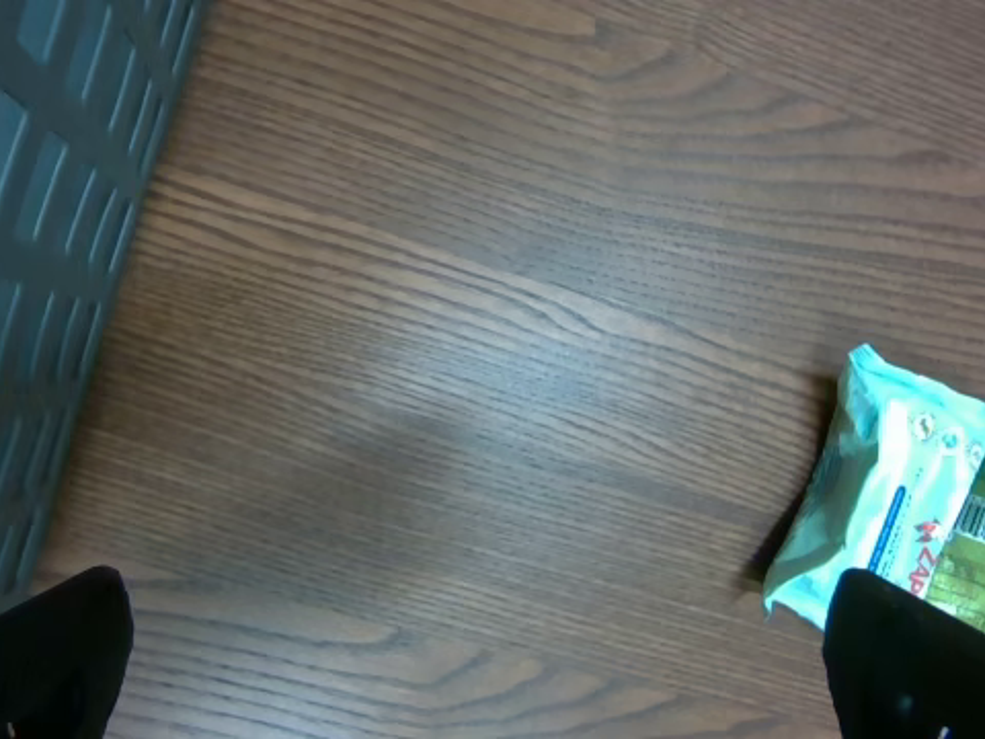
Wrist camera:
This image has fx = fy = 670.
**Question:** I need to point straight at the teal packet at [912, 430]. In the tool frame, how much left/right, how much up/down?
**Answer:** It's 7.5 in to the right and 2.9 in down.

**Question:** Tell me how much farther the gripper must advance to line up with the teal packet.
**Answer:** Something like 6.8 in.

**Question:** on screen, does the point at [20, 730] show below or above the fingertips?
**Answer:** The point at [20, 730] appears below the fingertips in the photo.

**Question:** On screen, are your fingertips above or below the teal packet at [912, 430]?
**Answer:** In the image, the fingertips are below the teal packet at [912, 430].

